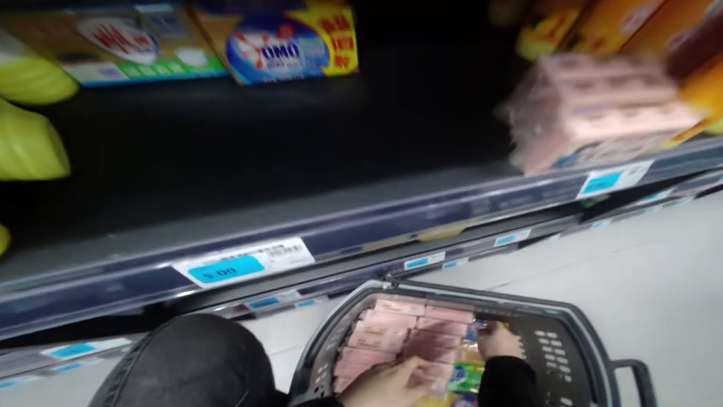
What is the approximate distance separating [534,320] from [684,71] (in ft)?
1.893

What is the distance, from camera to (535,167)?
208 mm

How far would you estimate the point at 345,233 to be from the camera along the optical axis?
0.216 meters

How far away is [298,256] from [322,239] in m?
0.026

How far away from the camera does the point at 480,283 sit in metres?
0.909

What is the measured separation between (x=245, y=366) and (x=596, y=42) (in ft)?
1.828

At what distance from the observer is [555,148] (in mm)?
184

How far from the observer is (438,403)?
1.713ft

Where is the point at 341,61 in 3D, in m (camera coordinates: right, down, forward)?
(-0.015, -0.169, 0.280)

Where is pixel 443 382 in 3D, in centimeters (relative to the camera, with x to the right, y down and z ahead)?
(15.7, 46.6, 49.2)

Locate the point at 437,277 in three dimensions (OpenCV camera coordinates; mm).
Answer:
(252, 330, 886)

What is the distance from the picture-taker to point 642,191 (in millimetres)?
413

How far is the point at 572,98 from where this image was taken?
0.176 meters

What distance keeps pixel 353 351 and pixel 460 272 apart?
50.2 centimetres

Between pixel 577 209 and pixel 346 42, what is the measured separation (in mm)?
569

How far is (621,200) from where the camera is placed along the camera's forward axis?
1.444 feet

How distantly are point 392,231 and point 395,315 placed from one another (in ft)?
1.482

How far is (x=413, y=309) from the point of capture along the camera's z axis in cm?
57.7
